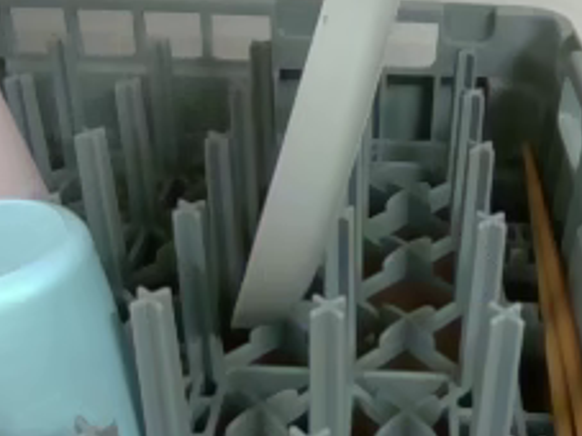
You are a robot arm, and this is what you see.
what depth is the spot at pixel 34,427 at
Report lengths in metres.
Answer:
0.256 m
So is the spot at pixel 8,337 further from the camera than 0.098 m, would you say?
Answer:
yes
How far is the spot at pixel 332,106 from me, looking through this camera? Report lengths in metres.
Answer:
0.249 m
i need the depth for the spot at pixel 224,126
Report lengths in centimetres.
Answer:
51.3 cm
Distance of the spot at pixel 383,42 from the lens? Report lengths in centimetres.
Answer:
25.2 cm
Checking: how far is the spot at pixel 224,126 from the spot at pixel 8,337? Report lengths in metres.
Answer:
0.287 m
